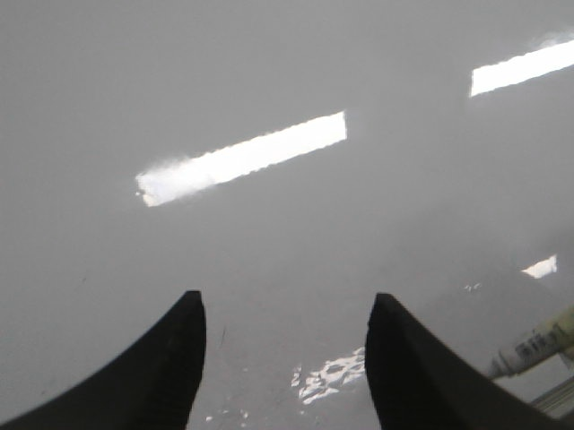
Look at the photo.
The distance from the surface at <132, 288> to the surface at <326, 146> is 198 mm.
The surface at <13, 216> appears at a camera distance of 320 mm.
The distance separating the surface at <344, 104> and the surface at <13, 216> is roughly 288 mm.
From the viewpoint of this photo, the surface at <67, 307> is 300 mm away.
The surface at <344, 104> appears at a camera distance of 417 mm.
